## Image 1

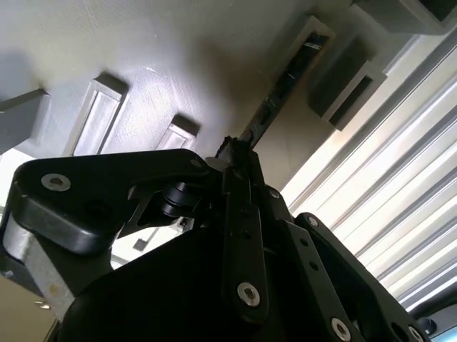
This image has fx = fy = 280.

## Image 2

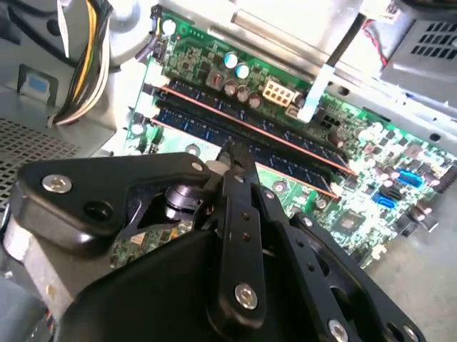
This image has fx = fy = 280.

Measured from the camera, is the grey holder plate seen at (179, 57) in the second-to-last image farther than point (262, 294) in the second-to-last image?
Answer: yes
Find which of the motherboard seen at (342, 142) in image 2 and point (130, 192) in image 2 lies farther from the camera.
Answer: motherboard seen at (342, 142) in image 2
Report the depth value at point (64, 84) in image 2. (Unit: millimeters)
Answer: 200
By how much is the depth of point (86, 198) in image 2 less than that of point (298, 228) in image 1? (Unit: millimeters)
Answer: 27
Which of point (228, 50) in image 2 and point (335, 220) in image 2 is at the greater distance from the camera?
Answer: point (335, 220) in image 2
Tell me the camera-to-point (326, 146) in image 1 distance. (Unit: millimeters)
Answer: 192
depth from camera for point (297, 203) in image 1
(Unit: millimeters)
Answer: 214
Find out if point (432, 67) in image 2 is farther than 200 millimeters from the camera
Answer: no
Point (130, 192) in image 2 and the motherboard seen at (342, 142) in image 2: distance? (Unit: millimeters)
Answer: 161
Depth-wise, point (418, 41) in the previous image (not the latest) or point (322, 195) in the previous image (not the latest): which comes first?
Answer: point (418, 41) in the previous image (not the latest)
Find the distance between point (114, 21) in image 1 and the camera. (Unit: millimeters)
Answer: 145
